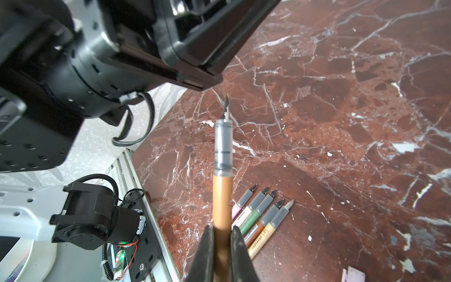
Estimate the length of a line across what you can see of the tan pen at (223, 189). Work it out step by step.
Actual size: about 1.1 cm
Opposite edges: (213, 189), (232, 189)
Apparent size = 232 - 213 = 19 px
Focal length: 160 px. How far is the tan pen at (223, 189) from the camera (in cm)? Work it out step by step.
Depth = focal length * actual size / apparent size = 160 * 1.1 / 19 = 9.3 cm
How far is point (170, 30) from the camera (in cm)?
8.1
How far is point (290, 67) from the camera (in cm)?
36.5
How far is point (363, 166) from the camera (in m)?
0.21
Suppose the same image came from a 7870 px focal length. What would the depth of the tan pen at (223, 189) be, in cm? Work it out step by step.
Depth = focal length * actual size / apparent size = 7870 * 1.1 / 19 = 455.6 cm
